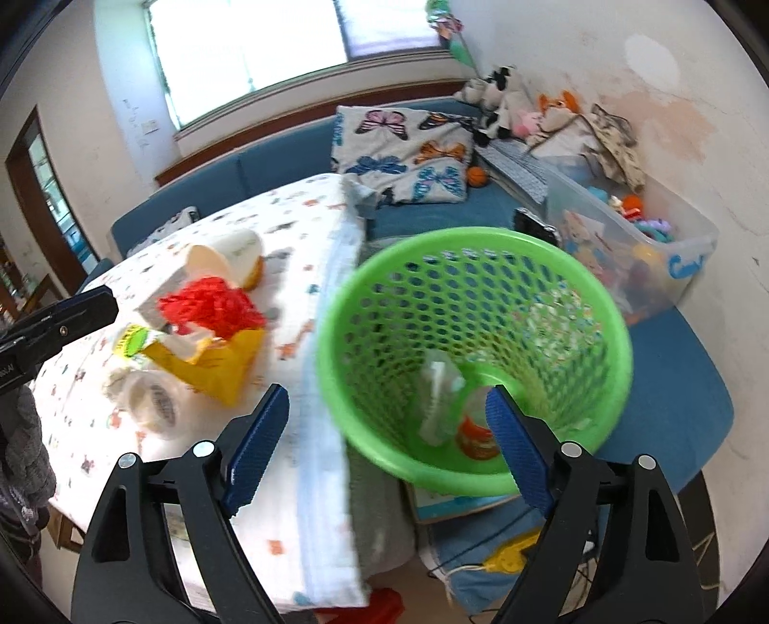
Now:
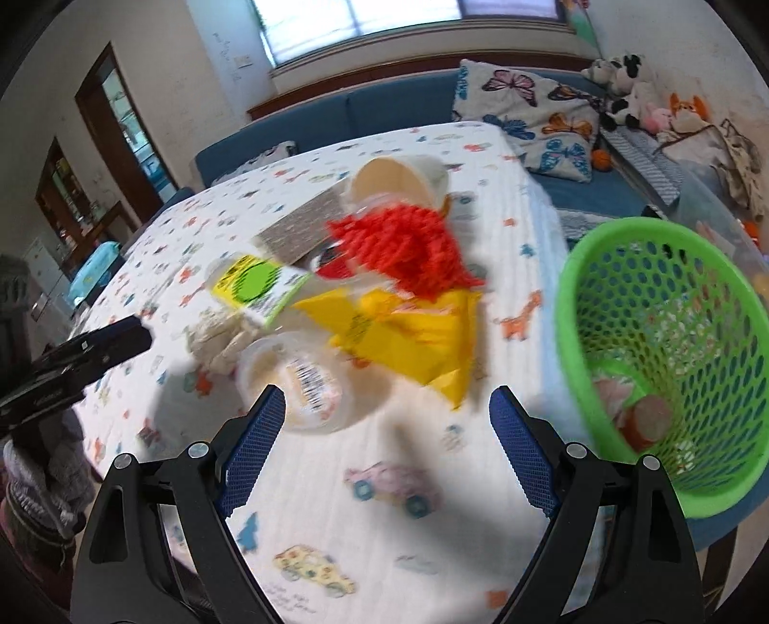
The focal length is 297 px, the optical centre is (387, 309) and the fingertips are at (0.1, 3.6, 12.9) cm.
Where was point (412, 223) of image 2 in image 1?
[203, 291]
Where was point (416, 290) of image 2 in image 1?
[219, 335]
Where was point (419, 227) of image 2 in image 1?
[208, 292]
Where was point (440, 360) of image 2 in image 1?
[217, 378]
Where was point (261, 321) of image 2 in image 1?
[137, 368]
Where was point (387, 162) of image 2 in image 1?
[199, 246]
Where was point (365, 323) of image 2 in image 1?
[171, 357]
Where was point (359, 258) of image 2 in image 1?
[173, 320]
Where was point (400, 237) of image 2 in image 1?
[196, 301]
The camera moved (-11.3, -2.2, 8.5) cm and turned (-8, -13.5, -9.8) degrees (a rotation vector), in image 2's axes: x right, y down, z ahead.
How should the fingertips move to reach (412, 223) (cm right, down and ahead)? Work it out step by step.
In image 1: (203, 291)
Lens distortion: too large to triangulate
Estimated depth ~ 17.1 cm
Right of the camera ~ 1.5 cm
Down from the camera ~ -5.1 cm
From the fingertips = (right, down, depth) - fingertips = (1.5, -5.1, 17.1) - (0.1, 3.6, 12.9) = (1.4, -8.7, 4.2) cm
Between the fingers? no
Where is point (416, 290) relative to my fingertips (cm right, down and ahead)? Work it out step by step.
In image 1: (219, 335)
Lens distortion: too large to triangulate
Estimated depth ~ 18.9 cm
Right of the camera = (x - centre x) * depth / focal length = (416 - 387) * 18.9 / 297 = 1.8 cm
Down from the camera = (y - centre y) * depth / focal length = (290 - 309) * 18.9 / 297 = -1.2 cm
From the fingertips = (right, down, depth) - fingertips = (1.8, -1.2, 18.9) - (0.1, 3.6, 12.9) = (1.7, -4.8, 6.0) cm
Between the fingers? no
